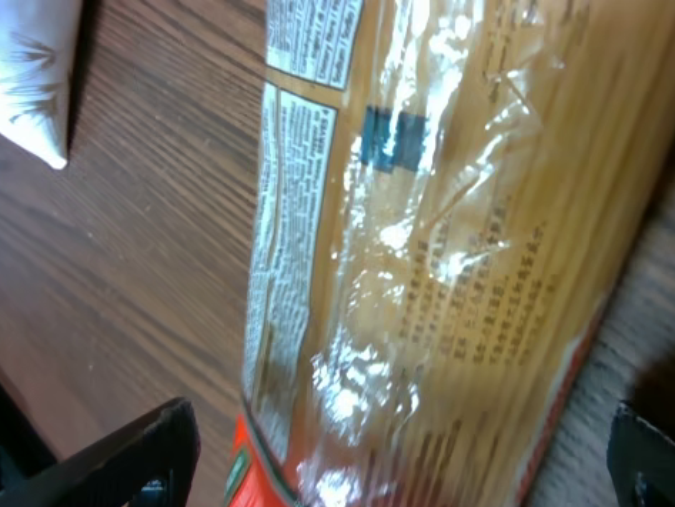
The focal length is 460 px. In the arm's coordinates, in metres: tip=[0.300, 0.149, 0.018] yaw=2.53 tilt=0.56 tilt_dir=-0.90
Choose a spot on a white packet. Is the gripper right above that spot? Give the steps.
White packet: at (12, 34)
Spot straight below the gripper: (401, 425)
Error right in the picture ≈ -0.153 m
Error up in the picture ≈ 0.088 m
Picture right, in the arm's axes = (cos(yaw), sin(yaw)) = (cos(2.53), sin(2.53)) = (-0.819, 0.574)
Picture up, in the arm's axes = (-sin(yaw), cos(yaw)) = (-0.574, -0.819)
Move = error right · picture right + error up · picture up = -0.153 · (-0.819, 0.574) + 0.088 · (-0.574, -0.819) = (0.075, -0.160) m
Goal = tip + move = (0.300, 0.149) + (0.075, -0.160) = (0.375, -0.011) m
Length of the move = √(0.075² + (-0.160)²) = 0.177 m
Lined up (within 0.02 m)? 0.177 ≥ 0.02, so no
